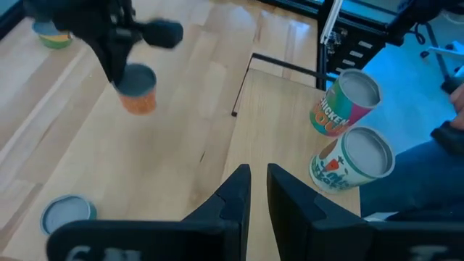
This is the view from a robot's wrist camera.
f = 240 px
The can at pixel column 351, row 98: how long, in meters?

0.101 meters

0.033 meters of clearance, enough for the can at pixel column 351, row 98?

nope

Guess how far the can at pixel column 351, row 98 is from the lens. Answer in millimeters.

308 millimeters

